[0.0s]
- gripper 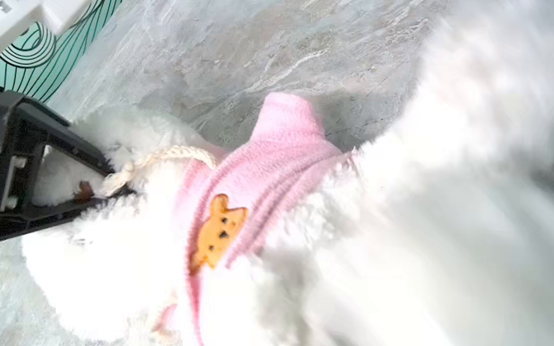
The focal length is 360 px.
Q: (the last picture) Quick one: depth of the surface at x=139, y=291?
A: approx. 20.1 cm
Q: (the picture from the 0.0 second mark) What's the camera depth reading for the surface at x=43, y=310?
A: approx. 36.2 cm
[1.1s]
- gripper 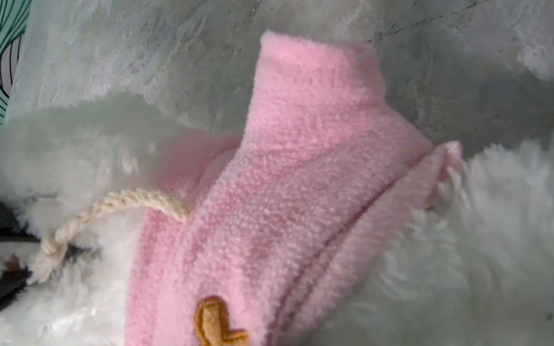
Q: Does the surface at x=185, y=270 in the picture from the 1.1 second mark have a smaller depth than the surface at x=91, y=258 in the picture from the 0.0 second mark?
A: yep
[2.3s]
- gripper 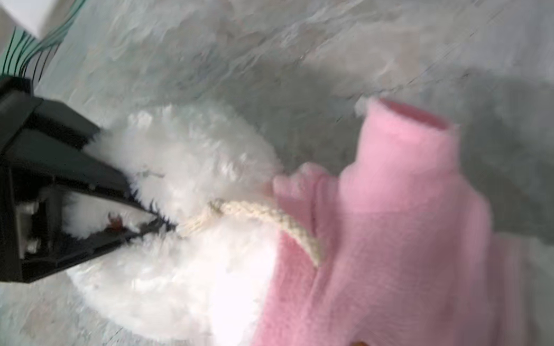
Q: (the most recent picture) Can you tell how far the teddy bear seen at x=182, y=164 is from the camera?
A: approx. 15.6 cm
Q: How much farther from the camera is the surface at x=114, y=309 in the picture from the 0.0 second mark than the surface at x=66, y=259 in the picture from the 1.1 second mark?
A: 7.1 cm
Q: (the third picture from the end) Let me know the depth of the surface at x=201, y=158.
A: approx. 20.5 cm
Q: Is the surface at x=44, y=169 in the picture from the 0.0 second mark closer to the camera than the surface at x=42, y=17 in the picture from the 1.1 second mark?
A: yep
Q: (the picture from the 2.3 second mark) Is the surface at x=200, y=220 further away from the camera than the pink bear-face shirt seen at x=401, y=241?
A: yep
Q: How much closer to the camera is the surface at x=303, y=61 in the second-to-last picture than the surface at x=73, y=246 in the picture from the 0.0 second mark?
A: 8.5 cm
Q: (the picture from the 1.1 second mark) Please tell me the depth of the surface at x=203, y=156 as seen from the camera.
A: approx. 13.4 cm
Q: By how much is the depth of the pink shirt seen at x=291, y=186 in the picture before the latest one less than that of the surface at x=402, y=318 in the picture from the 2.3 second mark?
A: 2.2 cm
